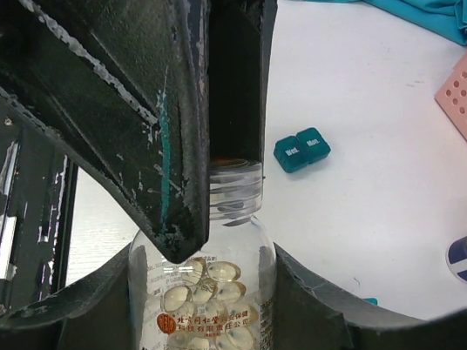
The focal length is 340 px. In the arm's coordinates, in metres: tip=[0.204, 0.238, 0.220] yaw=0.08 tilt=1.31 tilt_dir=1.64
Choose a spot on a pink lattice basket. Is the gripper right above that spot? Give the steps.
Pink lattice basket: pixel (462, 97)
Going straight down, the gripper lands at: (204, 247)
Gap right in the picture ≈ 0.323 m
Gap up in the picture ≈ 0.250 m
Picture right, in the arm's axes = (cos(yaw), sin(yaw)) = (cos(0.08), sin(0.08)) = (0.997, 0.080)
Picture up, in the arm's axes = (-sin(yaw), cos(yaw)) = (-0.080, 0.997)
Move = gap right · picture right + gap up · picture up = 0.323 · (0.997, 0.080) + 0.250 · (-0.080, 0.997) = (0.302, 0.275) m
Target = tip + move = (0.204, 0.238) + (0.302, 0.275) = (0.506, 0.513) m
Distance to move = √(0.302² + 0.275²) = 0.408 m
Lined up (within 0.02 m)? 0.408 ≥ 0.02, so no
